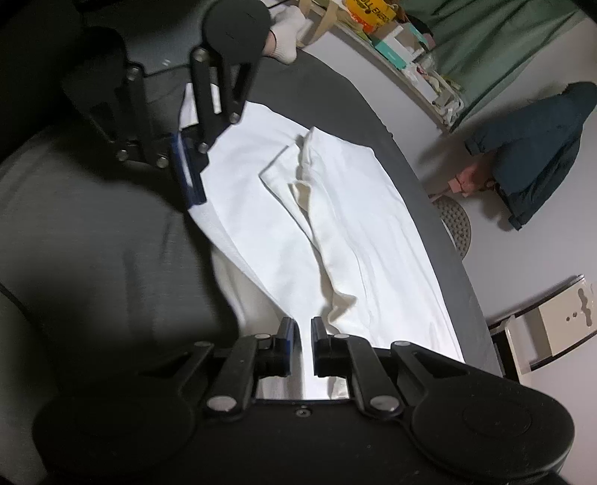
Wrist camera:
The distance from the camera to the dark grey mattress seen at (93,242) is 14.0 cm.
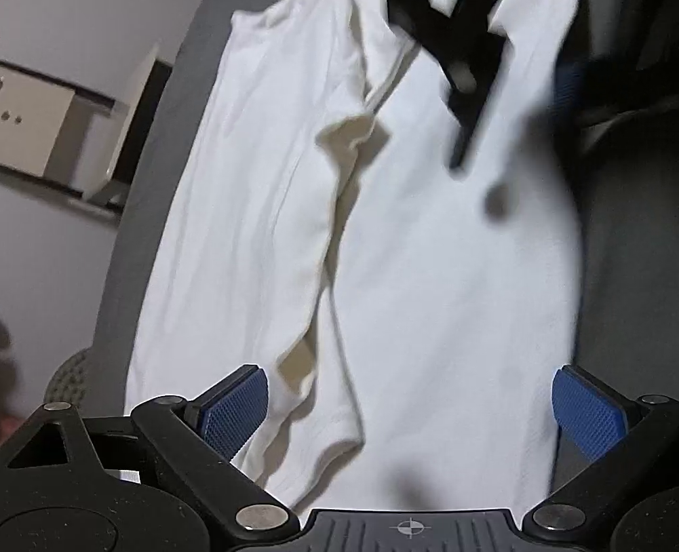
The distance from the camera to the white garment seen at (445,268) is 22.7 cm.
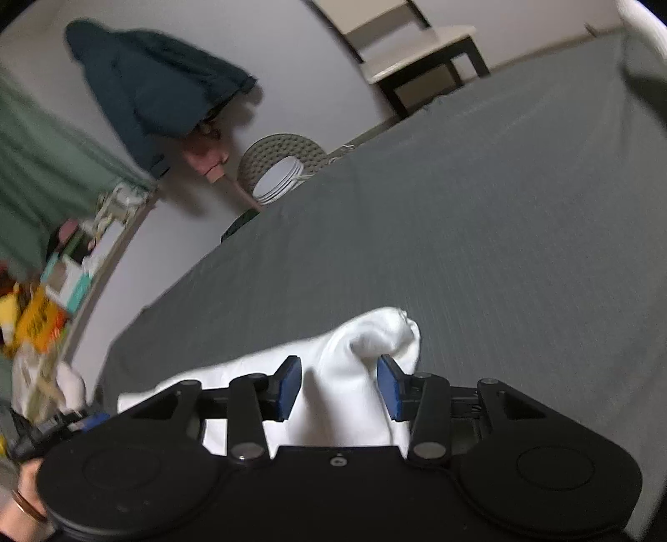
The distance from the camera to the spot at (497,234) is 18.2 cm.
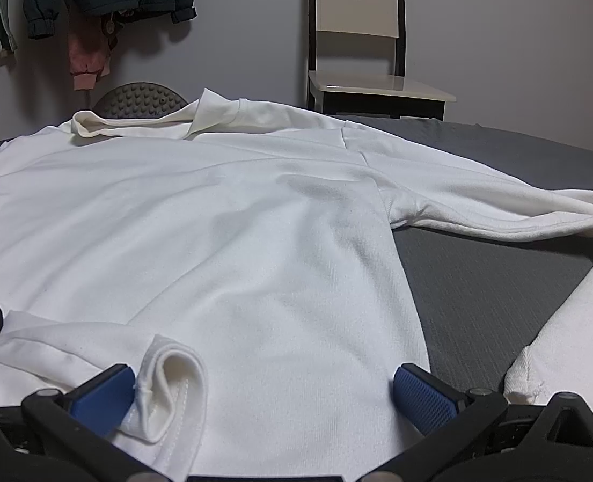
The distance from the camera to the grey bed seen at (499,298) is 19.4 cm.
